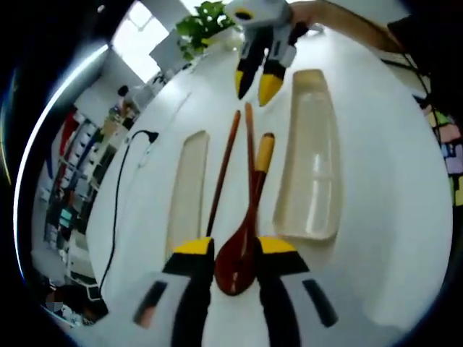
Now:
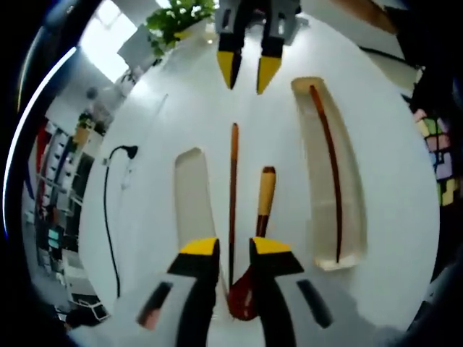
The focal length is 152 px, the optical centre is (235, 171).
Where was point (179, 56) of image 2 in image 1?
[206, 62]
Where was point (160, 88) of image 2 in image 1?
[185, 87]
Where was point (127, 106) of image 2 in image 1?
[154, 101]
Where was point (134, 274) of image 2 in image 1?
[128, 239]
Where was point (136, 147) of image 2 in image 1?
[157, 134]
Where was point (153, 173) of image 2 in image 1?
[166, 152]
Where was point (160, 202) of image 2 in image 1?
[165, 175]
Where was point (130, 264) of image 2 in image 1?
[127, 230]
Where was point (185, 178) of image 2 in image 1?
[189, 155]
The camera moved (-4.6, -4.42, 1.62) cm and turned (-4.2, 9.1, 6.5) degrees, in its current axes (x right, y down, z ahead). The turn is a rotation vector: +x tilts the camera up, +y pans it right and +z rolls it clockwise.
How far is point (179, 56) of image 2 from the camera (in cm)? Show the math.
Same point in image 1: (206, 62)
Lens distortion: too large to triangulate
Depth by eye ≈ 59.5 cm
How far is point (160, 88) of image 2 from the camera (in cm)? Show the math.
Same point in image 1: (185, 87)
Lens distortion: too large to triangulate
Depth by eye ≈ 44.7 cm
